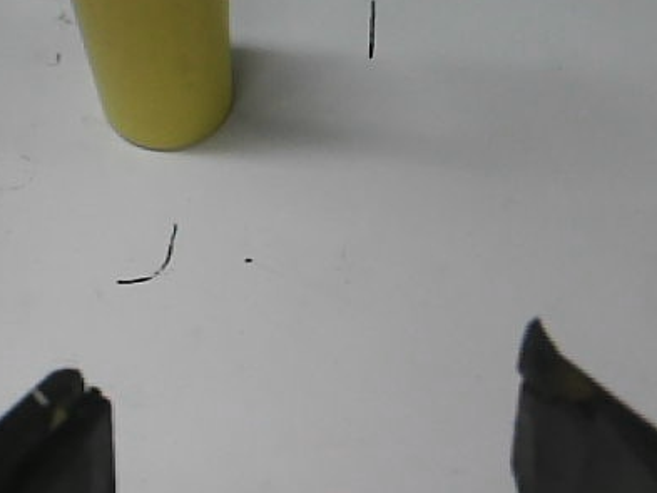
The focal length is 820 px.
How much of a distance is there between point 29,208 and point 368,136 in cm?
15.9

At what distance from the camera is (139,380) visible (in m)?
0.331

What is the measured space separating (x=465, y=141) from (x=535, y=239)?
0.190 feet

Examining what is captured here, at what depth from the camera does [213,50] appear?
33.5cm

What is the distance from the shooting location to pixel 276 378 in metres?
0.336

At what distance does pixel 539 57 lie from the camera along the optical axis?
0.419 m

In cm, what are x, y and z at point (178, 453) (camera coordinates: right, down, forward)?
(-5.8, 7.9, 32.0)

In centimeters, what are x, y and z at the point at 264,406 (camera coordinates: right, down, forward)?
(-2.5, 6.4, 33.1)

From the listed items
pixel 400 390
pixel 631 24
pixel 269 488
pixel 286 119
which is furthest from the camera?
pixel 631 24

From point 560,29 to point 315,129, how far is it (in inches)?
5.65

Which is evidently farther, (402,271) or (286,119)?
(286,119)

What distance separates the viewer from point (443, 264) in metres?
0.364

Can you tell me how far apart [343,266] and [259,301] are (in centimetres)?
4.0

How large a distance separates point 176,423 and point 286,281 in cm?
7.4

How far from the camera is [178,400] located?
0.329 meters

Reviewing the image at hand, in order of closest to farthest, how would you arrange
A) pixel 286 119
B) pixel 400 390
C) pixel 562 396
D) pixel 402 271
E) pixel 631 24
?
pixel 562 396 < pixel 400 390 < pixel 402 271 < pixel 286 119 < pixel 631 24

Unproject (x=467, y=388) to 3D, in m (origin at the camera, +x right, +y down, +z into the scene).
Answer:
(0.056, 0.057, 0.341)

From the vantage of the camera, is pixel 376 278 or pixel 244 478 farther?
pixel 376 278

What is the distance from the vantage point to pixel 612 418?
9.5cm

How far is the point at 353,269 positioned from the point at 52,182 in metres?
0.141

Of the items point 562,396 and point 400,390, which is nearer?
point 562,396

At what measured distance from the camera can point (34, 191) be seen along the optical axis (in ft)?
1.192

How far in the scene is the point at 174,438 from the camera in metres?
0.323
